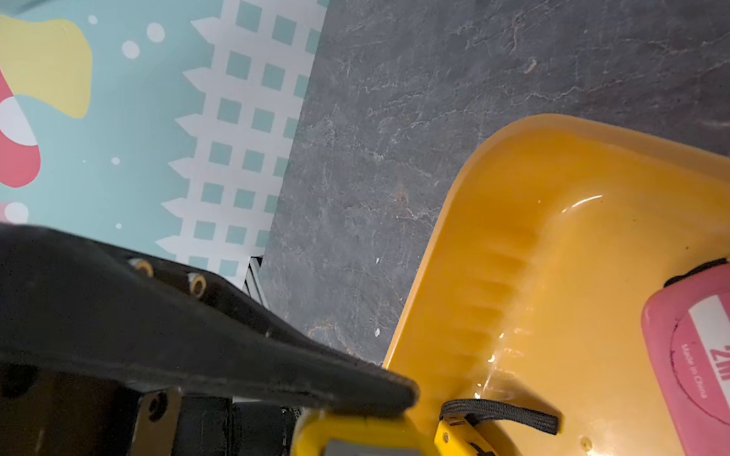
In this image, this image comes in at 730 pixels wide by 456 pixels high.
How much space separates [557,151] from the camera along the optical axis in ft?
0.615

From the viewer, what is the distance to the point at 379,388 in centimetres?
8.3

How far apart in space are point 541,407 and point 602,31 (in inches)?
7.21

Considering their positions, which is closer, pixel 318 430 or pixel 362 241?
pixel 318 430

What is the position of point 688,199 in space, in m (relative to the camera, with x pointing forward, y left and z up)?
(0.179, -0.128, 0.010)

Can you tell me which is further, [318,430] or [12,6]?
[12,6]

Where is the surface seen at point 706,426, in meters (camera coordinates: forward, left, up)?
(0.147, -0.114, -0.063)

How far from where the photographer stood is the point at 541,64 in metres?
0.266

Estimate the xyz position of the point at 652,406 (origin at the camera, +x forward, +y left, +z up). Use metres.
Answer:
(0.181, -0.119, -0.069)

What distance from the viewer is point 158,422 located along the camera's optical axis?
0.124 m

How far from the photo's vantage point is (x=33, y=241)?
80 mm

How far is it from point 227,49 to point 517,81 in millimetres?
453

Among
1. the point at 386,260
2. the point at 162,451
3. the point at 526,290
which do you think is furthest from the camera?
the point at 386,260

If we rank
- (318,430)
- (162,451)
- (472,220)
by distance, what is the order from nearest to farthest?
(318,430) < (162,451) < (472,220)

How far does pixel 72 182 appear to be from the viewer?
23.42 inches

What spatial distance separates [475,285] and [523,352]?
0.142 feet

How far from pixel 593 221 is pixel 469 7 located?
190 mm

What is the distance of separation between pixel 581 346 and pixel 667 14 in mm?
146

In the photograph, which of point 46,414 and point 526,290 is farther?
point 526,290

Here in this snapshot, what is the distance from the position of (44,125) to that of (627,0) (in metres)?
0.628

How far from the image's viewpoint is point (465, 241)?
22.4 cm

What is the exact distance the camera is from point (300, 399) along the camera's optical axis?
81 mm

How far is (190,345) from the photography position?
0.079 metres
